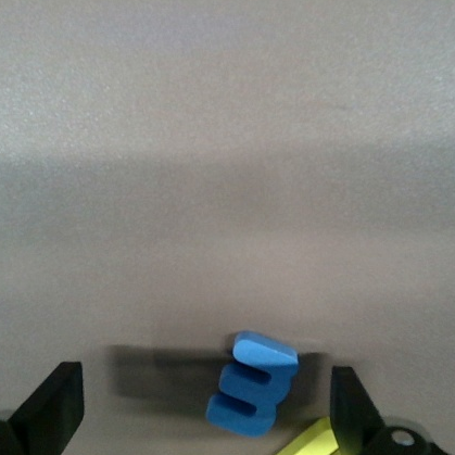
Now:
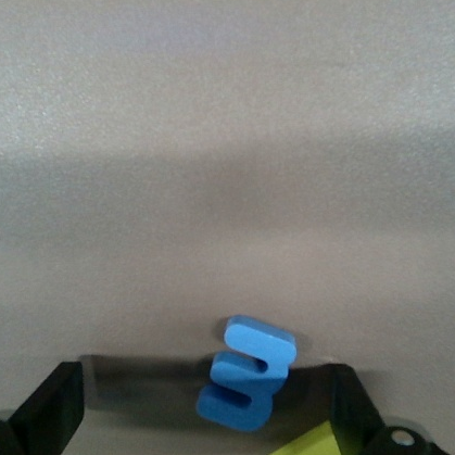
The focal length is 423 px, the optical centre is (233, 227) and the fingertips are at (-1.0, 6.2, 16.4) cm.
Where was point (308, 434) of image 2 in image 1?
[310, 430]
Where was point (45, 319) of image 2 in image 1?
[51, 312]
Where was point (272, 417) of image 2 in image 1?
[275, 422]
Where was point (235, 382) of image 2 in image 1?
[241, 392]
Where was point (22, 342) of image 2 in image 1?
[28, 334]
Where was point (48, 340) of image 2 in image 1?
[54, 332]
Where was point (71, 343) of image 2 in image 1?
[76, 334]
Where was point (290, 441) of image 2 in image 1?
[293, 439]
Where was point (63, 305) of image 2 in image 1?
[70, 299]
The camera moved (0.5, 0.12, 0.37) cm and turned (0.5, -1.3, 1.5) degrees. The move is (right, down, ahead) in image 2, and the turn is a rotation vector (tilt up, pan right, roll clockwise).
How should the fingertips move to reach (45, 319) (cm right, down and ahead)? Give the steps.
In image 1: (51, 312)
Lens distortion: small
Corrected for the turn = (51, 312) rotated by (-0.5, 1.3, -1.5) degrees = (64, 320)
Disparity in x = 64 - 45 = 19 px
Pixels from centre = 64 - 233 = -169 px
Depth = (focal length · move right - pixels from centre · move ahead) / disparity = (423 · 0.5 - (-169) · 0.37) / 19 = (211.5 - (-62.53)) / 19 = 274.03 / 19 = 14.4 cm
Right of the camera = (x - centre x) · depth / focal length = (45 - 233) · 14.4 / 423 = -6.4 cm
Down from the camera = (y - centre y) · depth / focal length = (319 - 227) · 14.4 / 423 = 3.1 cm
From the fingertips = (right, down, depth) - fingertips = (-6.4, 3.1, 14.4) - (-1.0, 6.2, 16.4) = (-5.4, -3.1, -2.0) cm
Between the fingers? no
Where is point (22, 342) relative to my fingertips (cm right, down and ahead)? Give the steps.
In image 1: (28, 334)
Lens distortion: small
Corrected for the turn = (28, 334) rotated by (-0.5, 1.3, -1.5) degrees = (42, 342)
Disparity in x = 42 - 22 = 20 px
Pixels from centre = 42 - 233 = -191 px
Depth = (focal length · move right - pixels from centre · move ahead) / disparity = (423 · 0.5 - (-191) · 0.37) / 20 = (211.5 - (-70.67)) / 20 = 282.17 / 20 = 14.1 cm
Right of the camera = (x - centre x) · depth / focal length = (22 - 233) · 14.1 / 423 = -7.0 cm
Down from the camera = (y - centre y) · depth / focal length = (342 - 227) · 14.1 / 423 = 3.8 cm
From the fingertips = (right, down, depth) - fingertips = (-7.0, 3.8, 14.1) - (-1.0, 6.2, 16.4) = (-6.0, -2.4, -2.3) cm
Between the fingers? no
